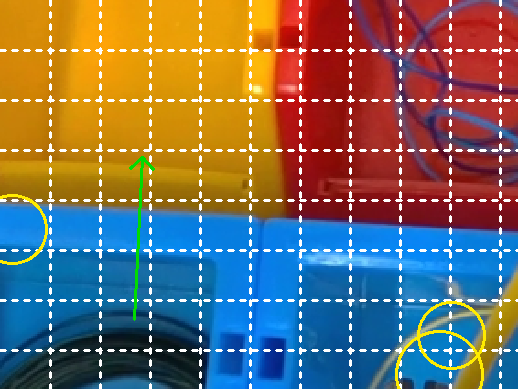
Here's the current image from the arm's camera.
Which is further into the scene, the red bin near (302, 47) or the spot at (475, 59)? The spot at (475, 59).
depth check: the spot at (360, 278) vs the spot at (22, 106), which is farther The spot at (22, 106).
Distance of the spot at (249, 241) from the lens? 221 mm.
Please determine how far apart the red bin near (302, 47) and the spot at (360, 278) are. 76 mm.
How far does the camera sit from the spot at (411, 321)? 312 mm.
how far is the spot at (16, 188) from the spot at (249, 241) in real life 128 mm.
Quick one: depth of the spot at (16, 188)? 319 mm.
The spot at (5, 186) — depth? 320 mm.
